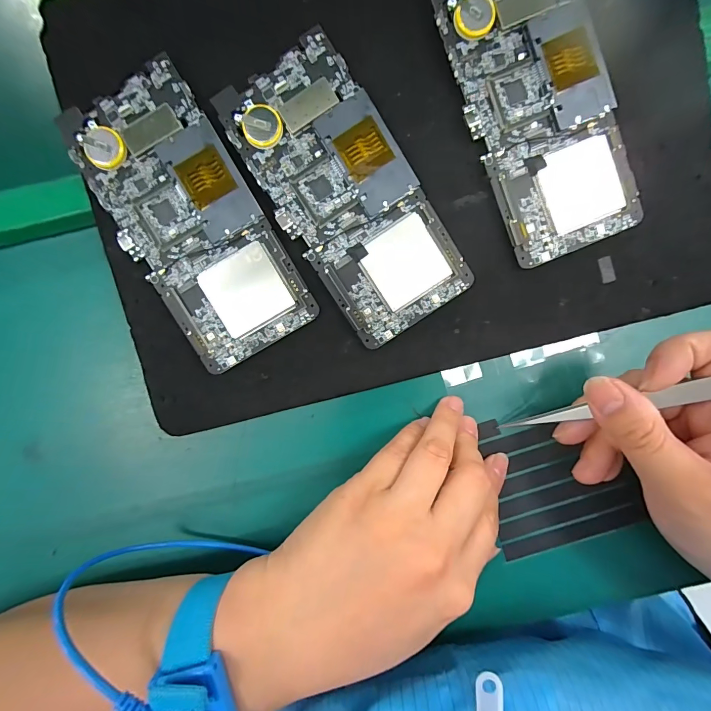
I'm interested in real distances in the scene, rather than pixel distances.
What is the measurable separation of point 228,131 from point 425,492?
8.21 inches

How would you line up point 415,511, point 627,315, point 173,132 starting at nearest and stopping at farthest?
point 415,511
point 173,132
point 627,315

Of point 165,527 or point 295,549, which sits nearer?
point 295,549

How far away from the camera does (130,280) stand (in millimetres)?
201

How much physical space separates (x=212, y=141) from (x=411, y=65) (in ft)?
0.371

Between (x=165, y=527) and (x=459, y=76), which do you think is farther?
(x=165, y=527)

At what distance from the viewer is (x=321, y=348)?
20.9cm

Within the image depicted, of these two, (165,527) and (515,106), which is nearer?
(515,106)

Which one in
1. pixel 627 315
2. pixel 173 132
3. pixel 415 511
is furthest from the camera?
pixel 627 315

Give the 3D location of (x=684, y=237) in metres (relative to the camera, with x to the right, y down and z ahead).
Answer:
(0.188, -0.068, 0.204)

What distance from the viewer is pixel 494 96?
19.1 centimetres

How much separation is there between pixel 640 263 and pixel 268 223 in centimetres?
21.3

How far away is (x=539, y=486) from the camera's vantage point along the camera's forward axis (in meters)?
0.214

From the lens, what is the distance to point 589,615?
10.04 inches

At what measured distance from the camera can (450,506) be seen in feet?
0.527

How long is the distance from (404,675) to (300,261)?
21.0cm

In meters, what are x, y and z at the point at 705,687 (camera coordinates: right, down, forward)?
(0.168, 0.159, 0.171)

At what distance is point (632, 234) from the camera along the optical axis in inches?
7.98

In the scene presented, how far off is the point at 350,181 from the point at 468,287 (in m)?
0.087

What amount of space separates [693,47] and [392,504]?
0.293m

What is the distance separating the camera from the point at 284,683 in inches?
5.57

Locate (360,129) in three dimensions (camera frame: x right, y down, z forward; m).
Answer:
(0.003, -0.119, 0.188)

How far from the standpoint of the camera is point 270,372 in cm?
20.9
